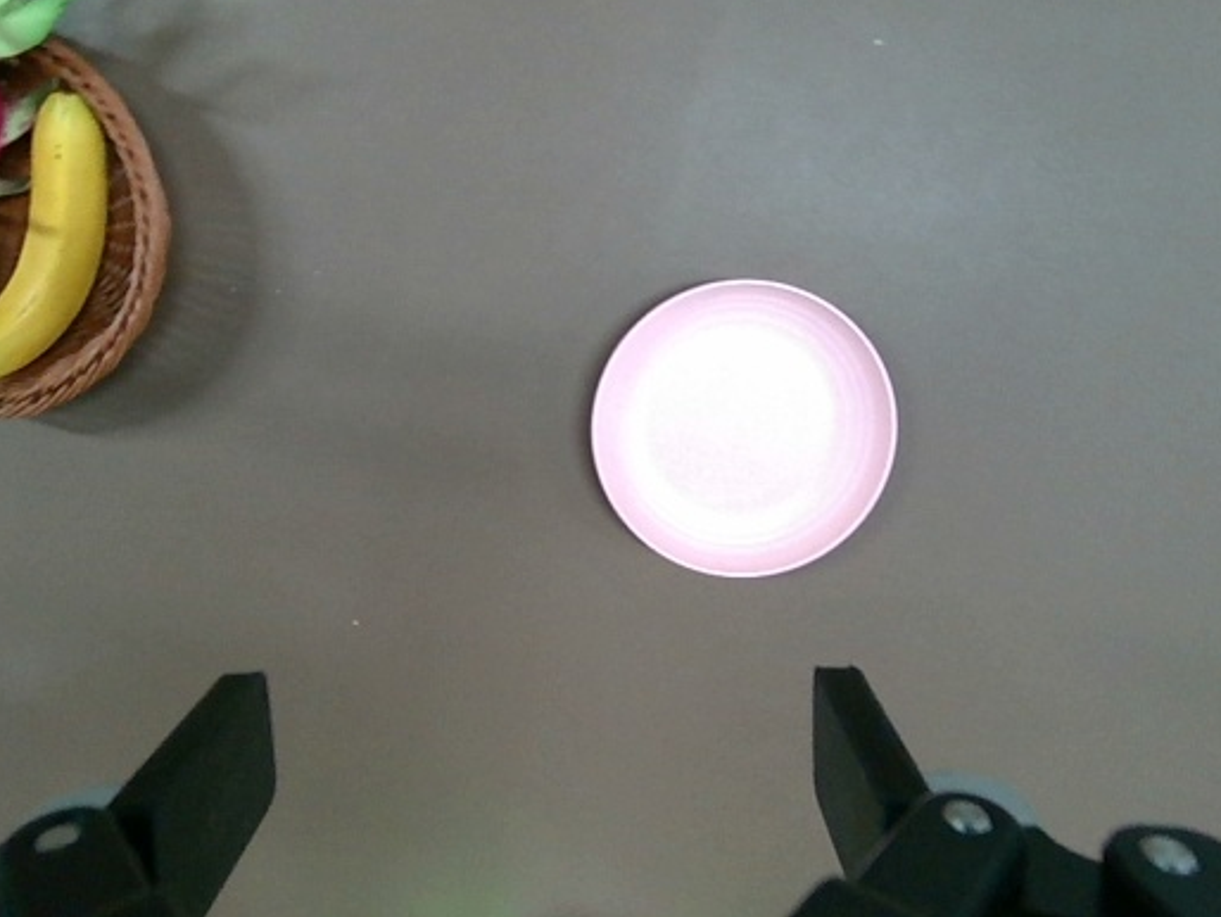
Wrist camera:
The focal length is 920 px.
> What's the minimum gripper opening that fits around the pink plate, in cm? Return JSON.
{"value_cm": 19.7}
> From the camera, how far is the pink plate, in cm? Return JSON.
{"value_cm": 61.0}
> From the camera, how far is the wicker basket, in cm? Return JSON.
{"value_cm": 59.5}
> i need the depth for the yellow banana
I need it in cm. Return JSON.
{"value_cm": 56.5}
